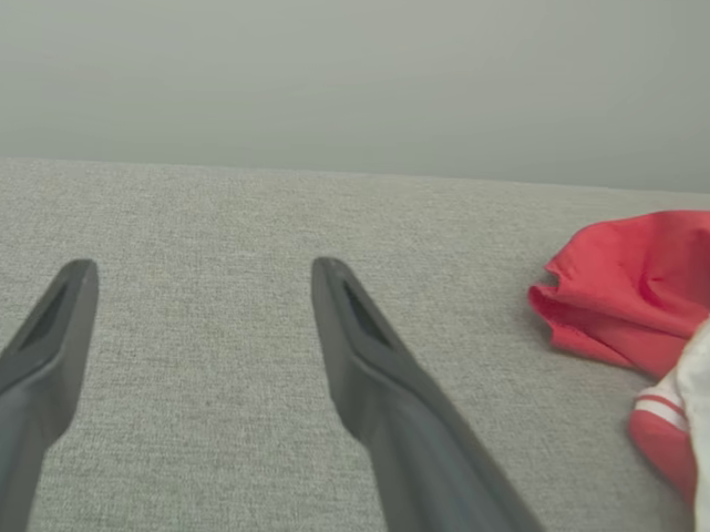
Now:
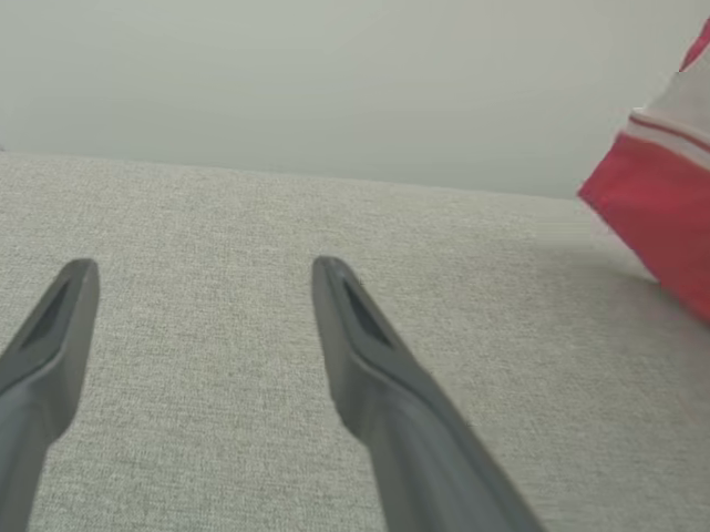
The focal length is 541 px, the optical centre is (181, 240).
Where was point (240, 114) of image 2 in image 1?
[208, 107]
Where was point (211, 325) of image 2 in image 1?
[184, 346]
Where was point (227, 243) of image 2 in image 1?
[199, 250]
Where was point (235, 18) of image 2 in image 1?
[198, 5]
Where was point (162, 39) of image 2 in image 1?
[122, 30]
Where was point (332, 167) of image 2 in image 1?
[305, 159]
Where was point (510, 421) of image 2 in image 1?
[518, 440]
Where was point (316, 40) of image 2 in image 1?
[283, 26]
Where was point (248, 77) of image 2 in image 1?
[215, 67]
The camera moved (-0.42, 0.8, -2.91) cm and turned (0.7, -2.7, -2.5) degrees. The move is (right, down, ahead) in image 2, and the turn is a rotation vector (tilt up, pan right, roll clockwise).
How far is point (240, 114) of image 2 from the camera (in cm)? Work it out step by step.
Match in image 1: (208, 107)
Lens distortion: small
With the camera's turn undone = (208, 107) rotated by (-0.7, 2.7, 2.5) degrees = (239, 115)
Parallax in x = 239 − 240 = -1 px, too small to triangulate
Depth by eye ≈ 63.5 cm
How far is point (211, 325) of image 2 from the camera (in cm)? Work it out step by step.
Match in image 1: (184, 346)
Lens distortion: small
With the camera's turn undone = (184, 346) rotated by (-0.7, 2.7, 2.5) degrees = (205, 354)
Parallax in y = 354 − 325 = 29 px
Pixels from centre = 354 − 240 = 114 px
Depth = (focal length × move down − pixels from centre × move ahead) / parallax = (541 × 0.8 − 114 × (-2.91)) / 29 = (432.8 − (-331.74)) / 29 = 764.54 / 29 = 26.4 cm
